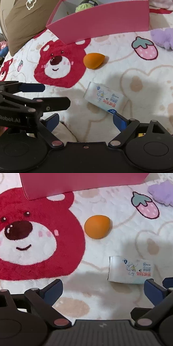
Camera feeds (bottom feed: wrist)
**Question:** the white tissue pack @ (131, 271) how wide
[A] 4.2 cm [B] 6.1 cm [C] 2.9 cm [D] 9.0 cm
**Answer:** A

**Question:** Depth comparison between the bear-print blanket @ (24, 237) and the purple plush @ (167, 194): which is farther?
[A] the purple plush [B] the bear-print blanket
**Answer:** A

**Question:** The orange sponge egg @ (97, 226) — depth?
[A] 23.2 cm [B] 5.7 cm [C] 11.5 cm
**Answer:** A

